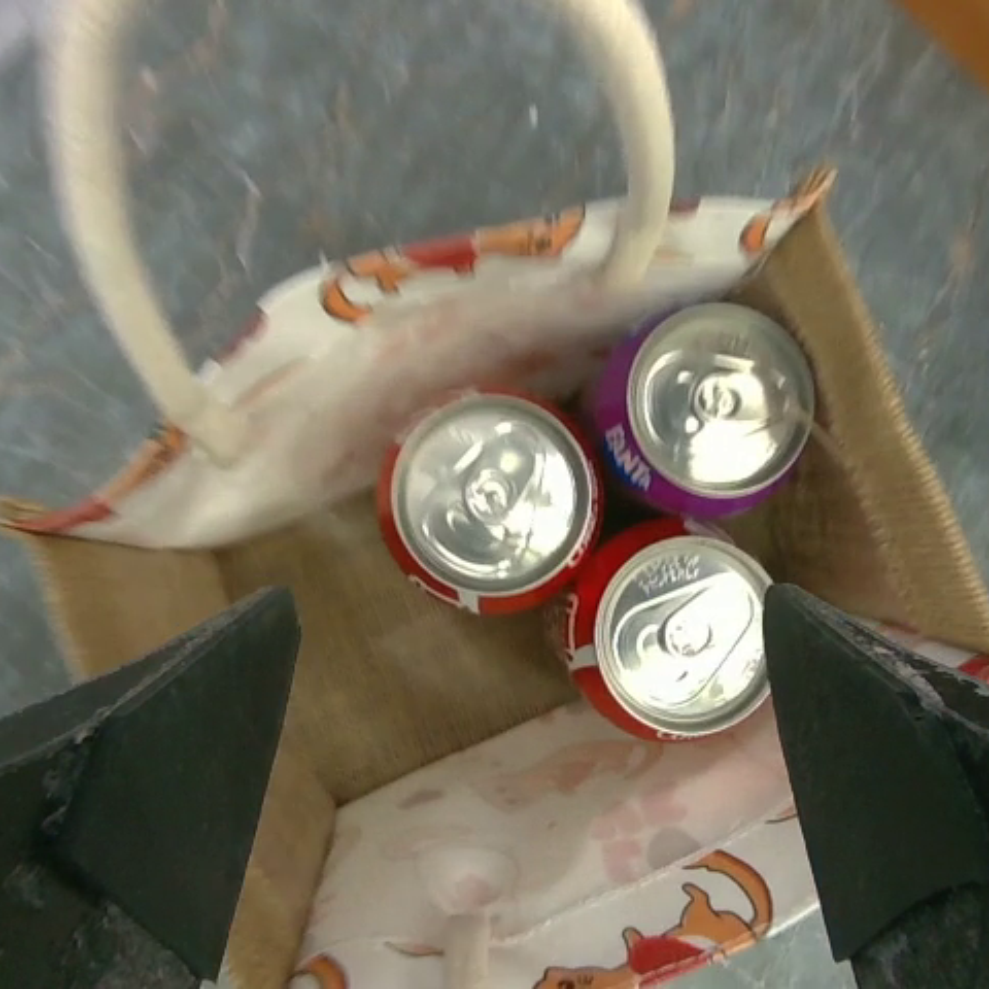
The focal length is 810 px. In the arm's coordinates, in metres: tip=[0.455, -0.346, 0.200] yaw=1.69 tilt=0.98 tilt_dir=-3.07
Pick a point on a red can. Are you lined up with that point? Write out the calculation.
Red can: at (491, 495)
Going straight down, the gripper lands at: (509, 590)
Error right in the picture ~ -0.005 m
Error up in the picture ~ 0.025 m
Picture right, in the arm's axes = (cos(yaw), sin(yaw)) = (cos(1.69), sin(1.69)) = (-0.119, 0.993)
Picture up, in the arm's axes = (-sin(yaw), cos(yaw)) = (-0.993, -0.119)
Move = error right * picture right + error up * picture up = -0.005 * (-0.119, 0.993) + 0.025 * (-0.993, -0.119) = (-0.024, -0.008) m
Target = tip + move = (0.455, -0.346) + (-0.024, -0.008) = (0.431, -0.354) m
Length of the move = sqrt((-0.024)**2 + (-0.008)**2) = 0.025 m
Lined up (within 0.02 m)? 0.025 >= 0.02, so no
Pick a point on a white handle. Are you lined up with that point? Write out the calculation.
White handle: at (139, 320)
Going straight down, the gripper lands at: (509, 590)
Error right in the picture ~ -0.071 m
Error up in the picture ~ 0.051 m
Picture right, in the arm's axes = (cos(yaw), sin(yaw)) = (cos(1.69), sin(1.69)) = (-0.119, 0.993)
Picture up, in the arm's axes = (-sin(yaw), cos(yaw)) = (-0.993, -0.119)
Move = error right * picture right + error up * picture up = -0.071 * (-0.119, 0.993) + 0.051 * (-0.993, -0.119) = (-0.042, -0.077) m
Target = tip + move = (0.455, -0.346) + (-0.042, -0.077) = (0.413, -0.423) m
Length of the move = sqrt((-0.042)**2 + (-0.077)**2) = 0.088 m
Lined up (within 0.02 m)? 0.088 >= 0.02, so no
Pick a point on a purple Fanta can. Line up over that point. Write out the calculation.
Purple Fanta can: at (701, 400)
Going straight down, the gripper lands at: (509, 590)
Error right in the picture ~ 0.054 m
Error up in the picture ~ 0.052 m
Picture right, in the arm's axes = (cos(yaw), sin(yaw)) = (cos(1.69), sin(1.69)) = (-0.119, 0.993)
Picture up, in the arm's axes = (-sin(yaw), cos(yaw)) = (-0.993, -0.119)
Move = error right * picture right + error up * picture up = 0.054 * (-0.119, 0.993) + 0.052 * (-0.993, -0.119) = (-0.058, 0.047) m
Target = tip + move = (0.455, -0.346) + (-0.058, 0.047) = (0.397, -0.299) m
Length of the move = sqrt((-0.058)**2 + 0.047**2) = 0.075 m
Lined up already (within 0.02 m)? 0.075 >= 0.02, so no
